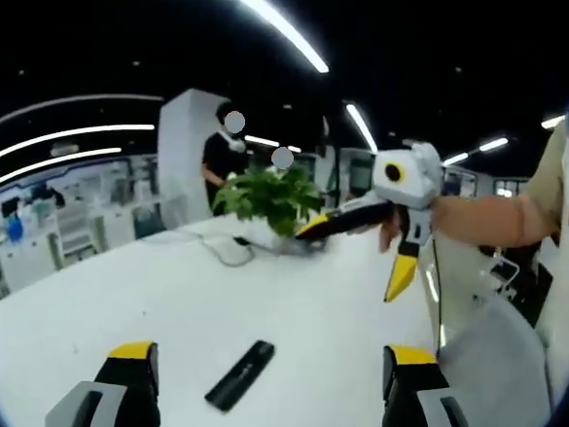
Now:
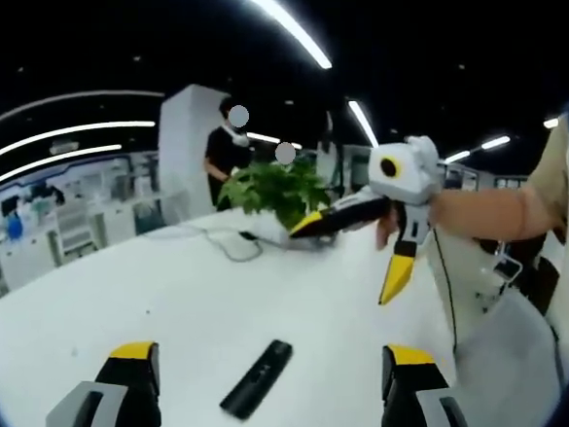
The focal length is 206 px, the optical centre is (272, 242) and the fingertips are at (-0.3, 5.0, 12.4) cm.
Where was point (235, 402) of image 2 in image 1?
[220, 395]
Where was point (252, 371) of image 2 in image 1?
[235, 368]
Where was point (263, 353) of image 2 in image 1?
[246, 352]
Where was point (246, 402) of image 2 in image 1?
[230, 396]
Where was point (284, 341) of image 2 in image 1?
[267, 342]
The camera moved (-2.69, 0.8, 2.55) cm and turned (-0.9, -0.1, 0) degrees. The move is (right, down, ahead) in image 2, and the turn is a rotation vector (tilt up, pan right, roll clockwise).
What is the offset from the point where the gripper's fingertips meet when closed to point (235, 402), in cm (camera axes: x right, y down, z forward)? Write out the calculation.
Same point in image 1: (220, 395)
Lens distortion: too large to triangulate
Estimated depth ≈ 20.4 cm
Right of the camera ≈ -4.8 cm
Down from the camera ≈ 20.6 cm
From the fingertips = (right, down, depth) - fingertips = (-4.8, 20.6, 20.4) - (-0.3, 5.0, 12.4) = (-4.5, 15.6, 8.0) cm
Between the fingers? no
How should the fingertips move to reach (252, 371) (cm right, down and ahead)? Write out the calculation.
Same point in image 1: (235, 368)
Lens distortion: too large to triangulate
Estimated depth ≈ 25.5 cm
Right of the camera ≈ -3.0 cm
Down from the camera ≈ 18.6 cm
From the fingertips = (right, down, depth) - fingertips = (-3.0, 18.6, 25.5) - (-0.3, 5.0, 12.4) = (-2.7, 13.6, 13.1) cm
Between the fingers? no
